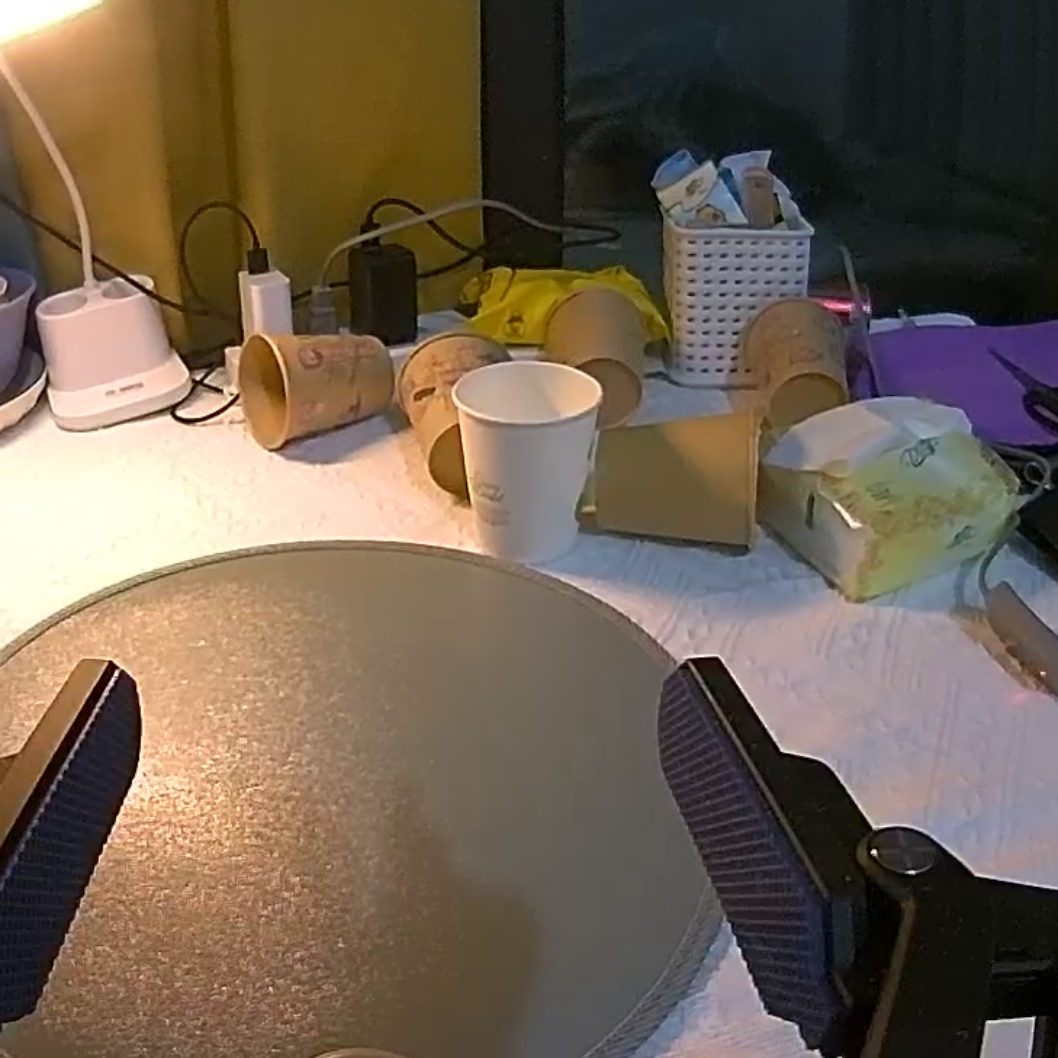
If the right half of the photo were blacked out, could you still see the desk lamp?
yes
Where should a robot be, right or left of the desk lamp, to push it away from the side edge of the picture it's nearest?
left
